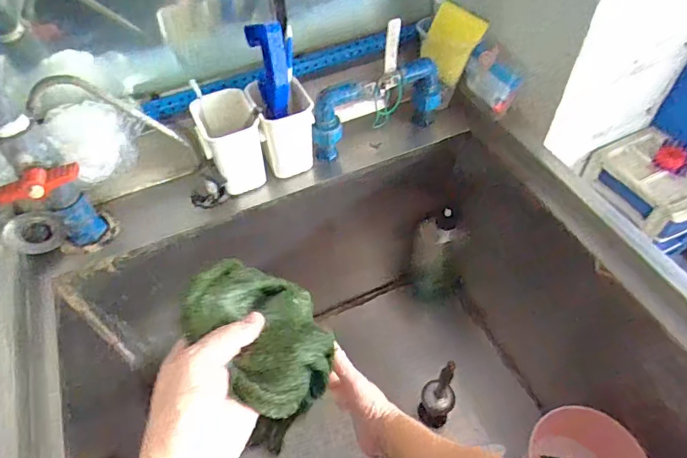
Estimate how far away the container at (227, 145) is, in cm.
63.1
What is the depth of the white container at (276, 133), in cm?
65.3
